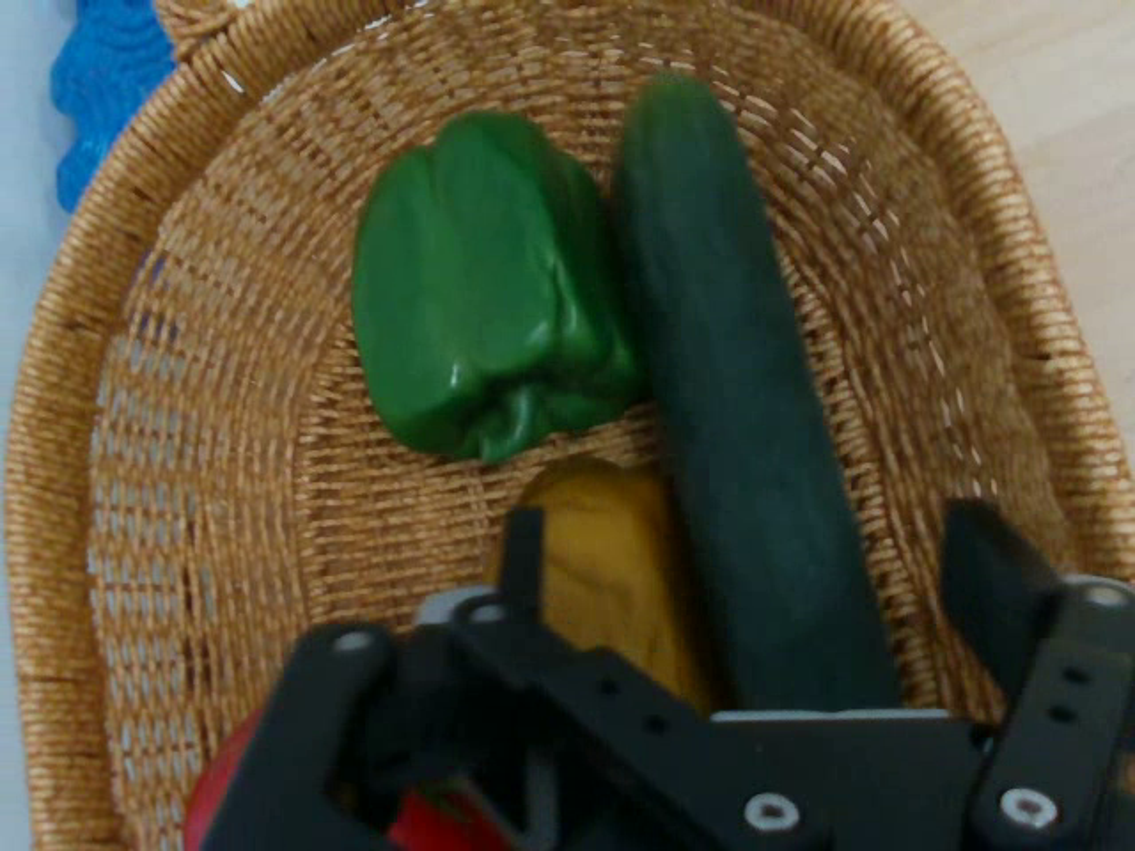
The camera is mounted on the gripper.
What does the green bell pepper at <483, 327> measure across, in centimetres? Somewhere near 7.3 centimetres.
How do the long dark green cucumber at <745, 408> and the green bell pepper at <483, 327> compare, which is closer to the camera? It looks like the long dark green cucumber is nearer.
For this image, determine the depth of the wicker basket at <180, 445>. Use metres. The depth is 0.322 metres.
